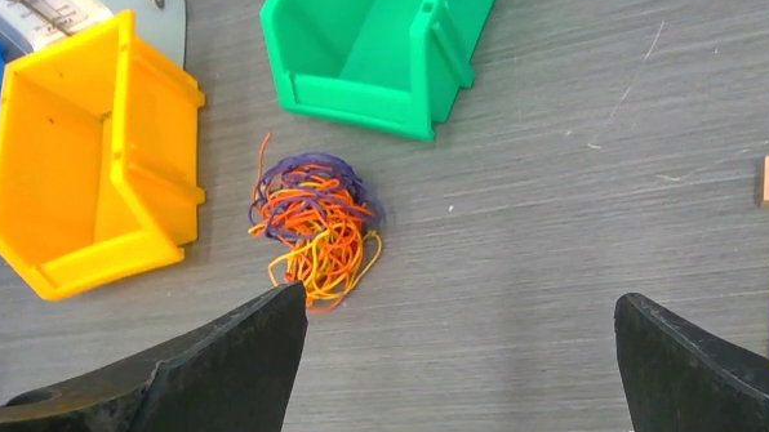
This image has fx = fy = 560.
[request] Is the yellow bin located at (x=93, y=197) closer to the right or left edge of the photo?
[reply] Left.
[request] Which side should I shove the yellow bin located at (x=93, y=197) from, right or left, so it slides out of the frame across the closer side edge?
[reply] Right.
